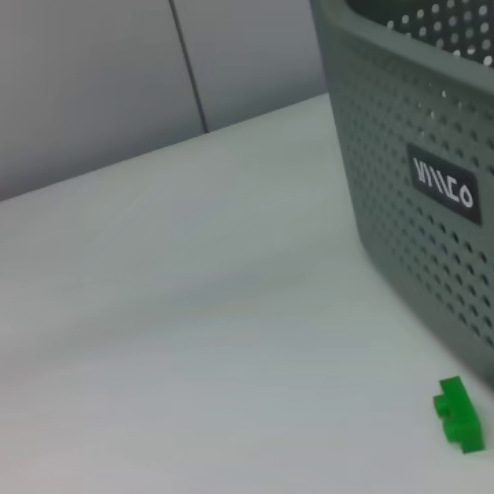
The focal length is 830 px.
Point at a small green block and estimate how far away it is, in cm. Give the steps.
Position in the image: (461, 426)
Edges: (443, 380), (471, 451)
Apparent span = sqrt((471 - 443)^2 + (451 - 380)^2) = 76 px
Physical span: about 3.3 cm
Depth = focal length * physical span / apparent span = 830 * 3.3 / 76 = 36.0 cm
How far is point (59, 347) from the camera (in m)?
0.48
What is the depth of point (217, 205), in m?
0.59
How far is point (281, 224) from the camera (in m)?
0.55
